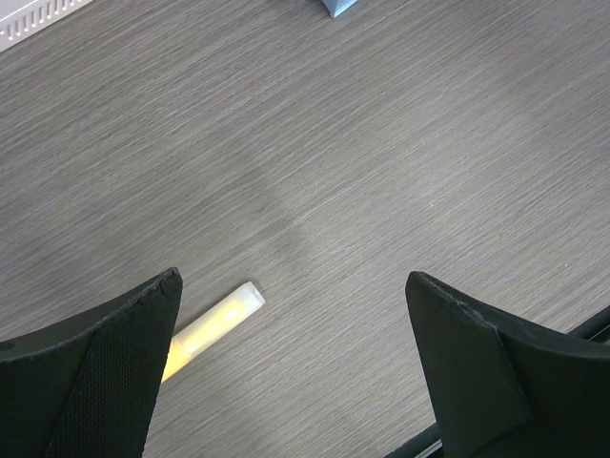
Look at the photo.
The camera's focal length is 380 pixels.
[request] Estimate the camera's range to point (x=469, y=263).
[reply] ~33.4 cm
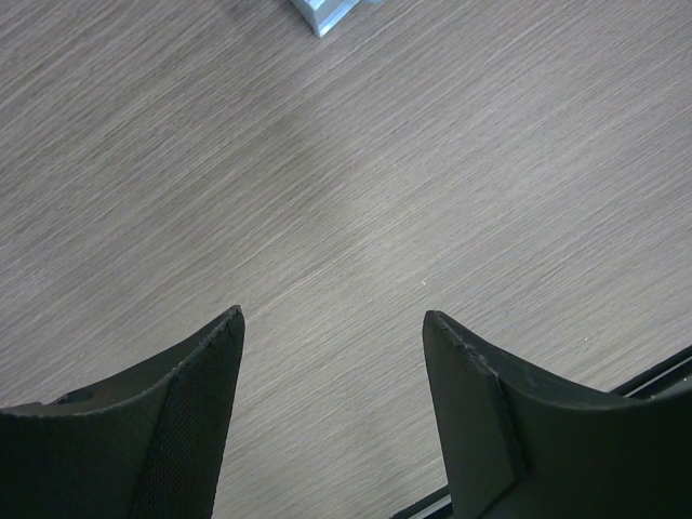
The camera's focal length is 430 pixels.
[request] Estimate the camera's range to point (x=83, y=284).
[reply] ~29.0 cm
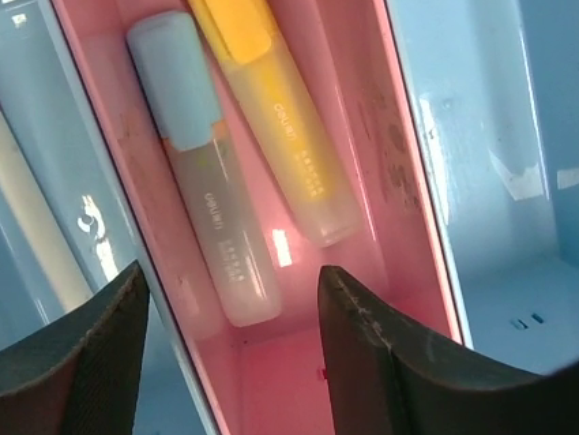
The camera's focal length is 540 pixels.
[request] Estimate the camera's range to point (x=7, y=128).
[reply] ~18.5 cm
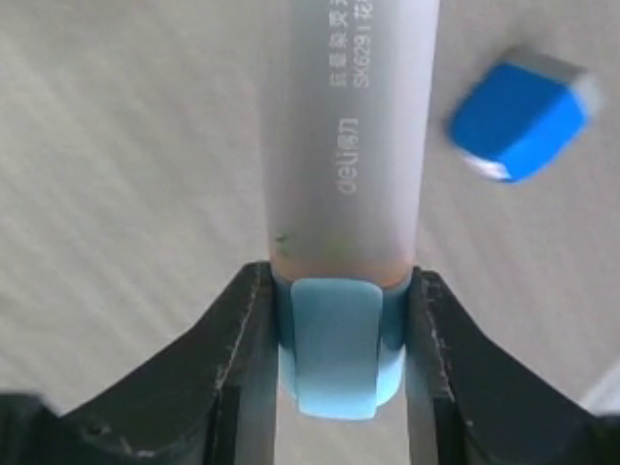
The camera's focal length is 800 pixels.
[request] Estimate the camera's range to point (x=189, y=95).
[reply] ~26.8 cm
